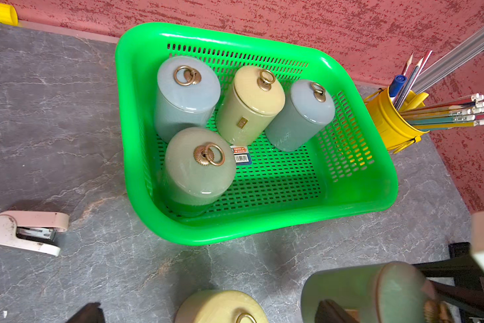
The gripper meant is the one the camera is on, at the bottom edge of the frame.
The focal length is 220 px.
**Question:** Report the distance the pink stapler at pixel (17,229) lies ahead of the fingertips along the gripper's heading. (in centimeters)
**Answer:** 12.1 centimeters

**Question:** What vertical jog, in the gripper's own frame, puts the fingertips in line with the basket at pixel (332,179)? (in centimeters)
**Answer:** Down 8.3 centimeters

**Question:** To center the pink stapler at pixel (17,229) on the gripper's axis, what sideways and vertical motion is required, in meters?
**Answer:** Left 0.195 meters, down 0.051 meters

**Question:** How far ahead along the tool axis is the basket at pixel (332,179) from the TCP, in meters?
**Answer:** 0.298 meters

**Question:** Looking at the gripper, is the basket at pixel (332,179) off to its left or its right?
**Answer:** Right

